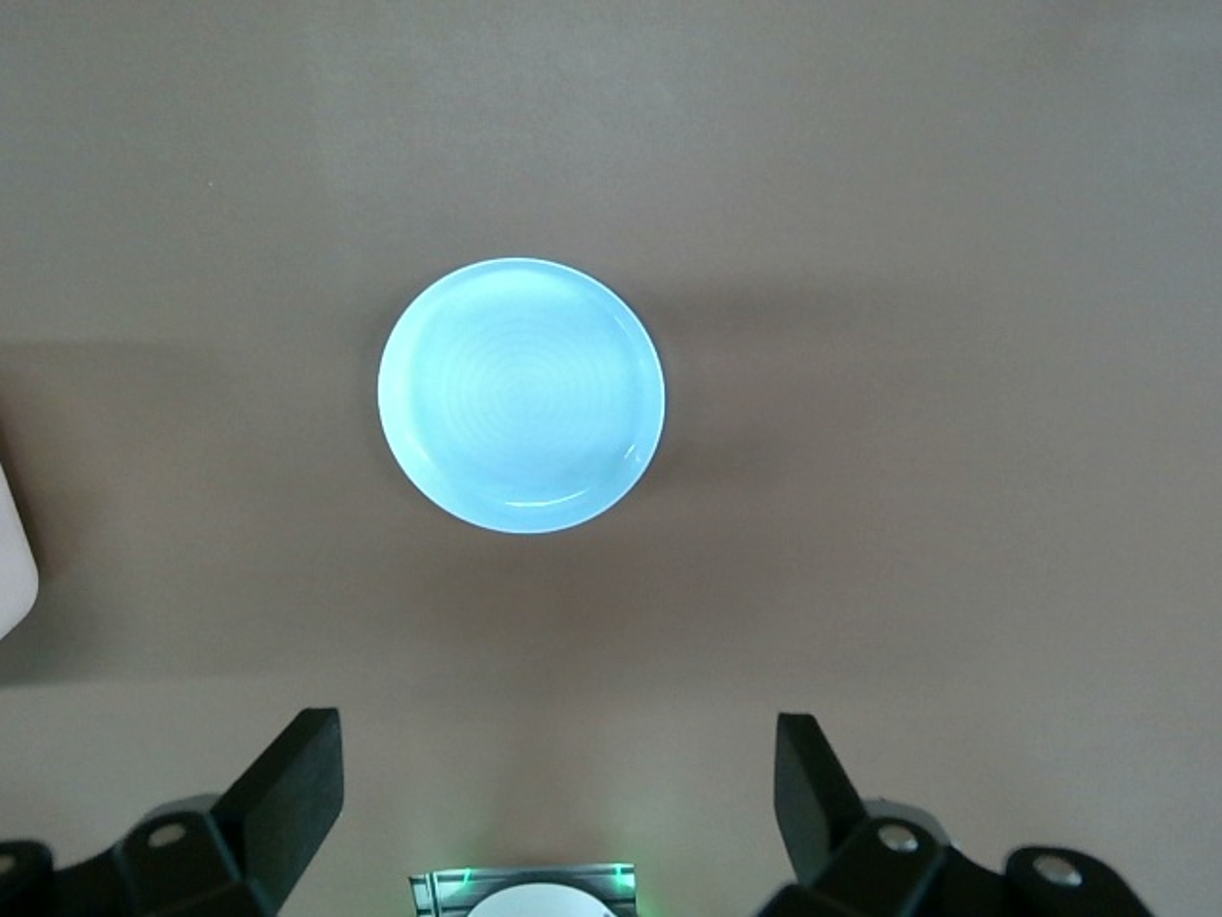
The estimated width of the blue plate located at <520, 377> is 7.2 inches.
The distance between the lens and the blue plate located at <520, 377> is 19.0 inches.
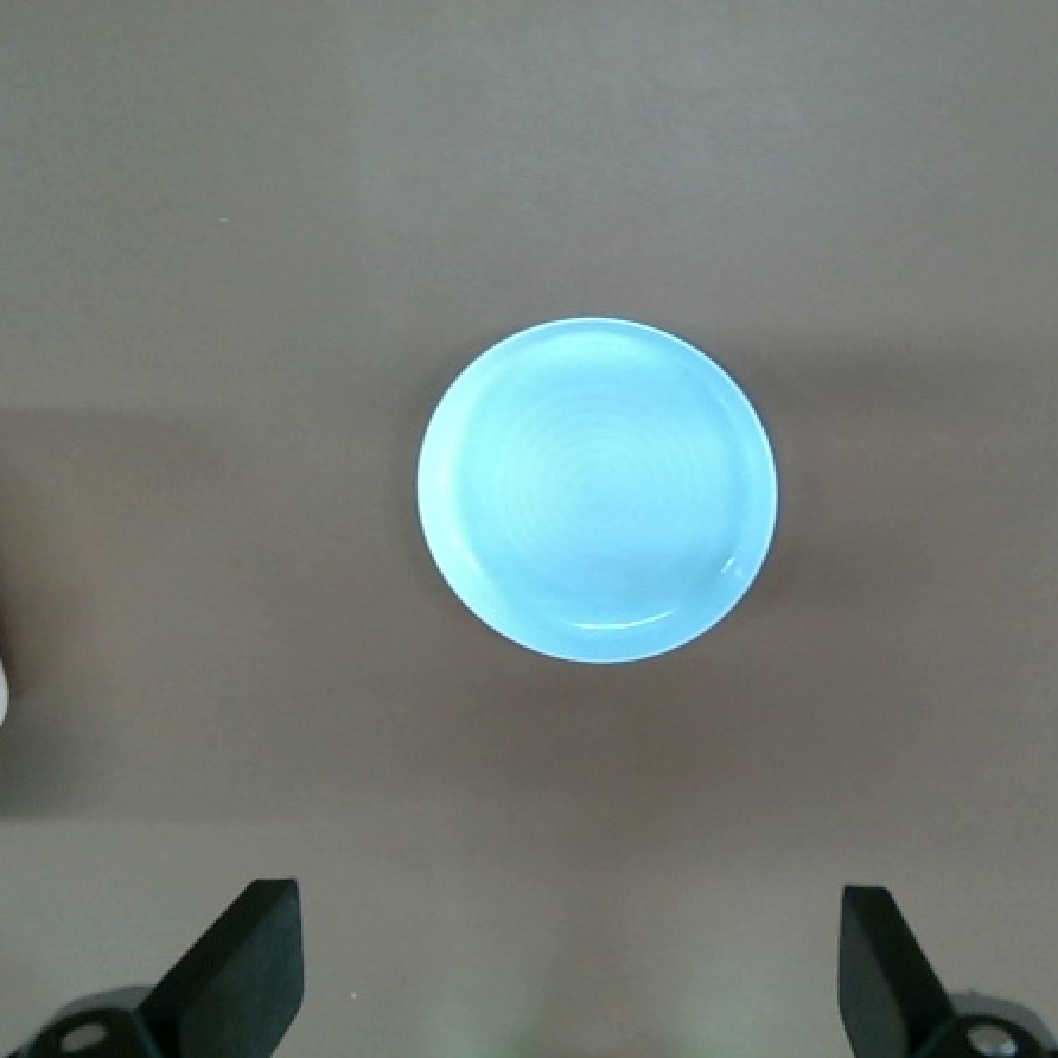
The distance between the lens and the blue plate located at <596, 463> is 18.8 inches.
